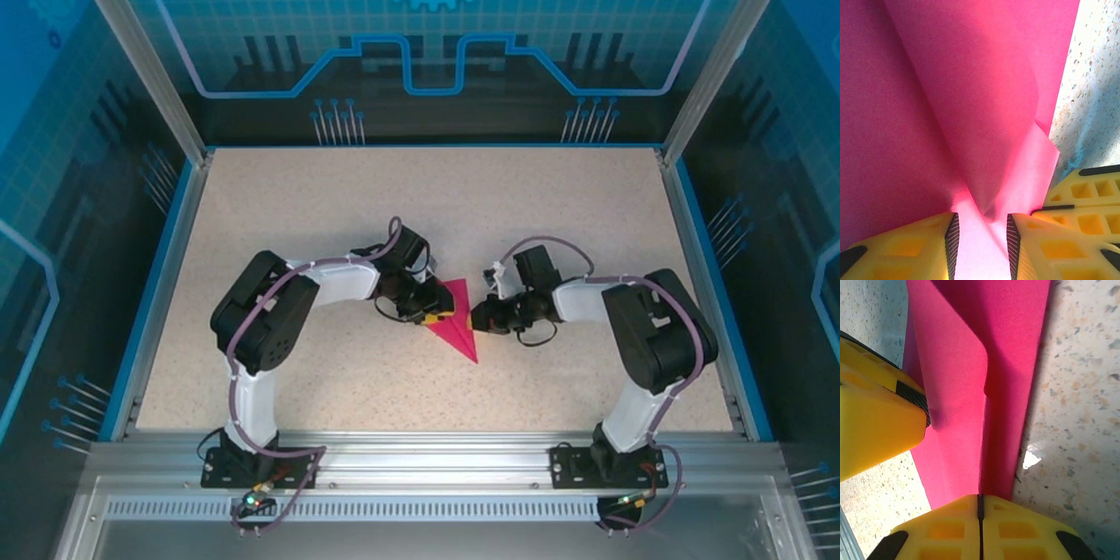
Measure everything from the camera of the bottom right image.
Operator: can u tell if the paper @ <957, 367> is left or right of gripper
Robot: left
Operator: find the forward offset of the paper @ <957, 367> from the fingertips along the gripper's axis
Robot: 1.2 in
